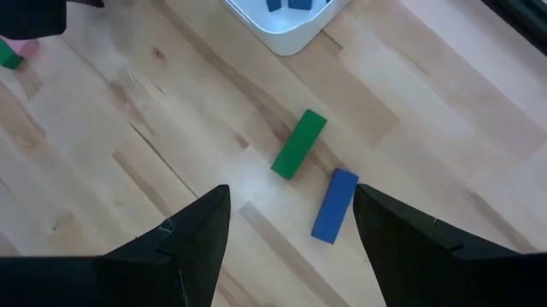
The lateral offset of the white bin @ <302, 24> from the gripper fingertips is 1.5 cm to the right.
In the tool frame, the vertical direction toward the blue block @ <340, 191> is down.
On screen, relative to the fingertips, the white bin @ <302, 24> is higher.
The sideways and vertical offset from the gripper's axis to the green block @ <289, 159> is 0.7 cm to the right and 5.3 cm down.
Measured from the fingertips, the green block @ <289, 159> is 18.0 cm away.
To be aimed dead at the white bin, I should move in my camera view up.
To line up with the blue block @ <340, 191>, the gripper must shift right.
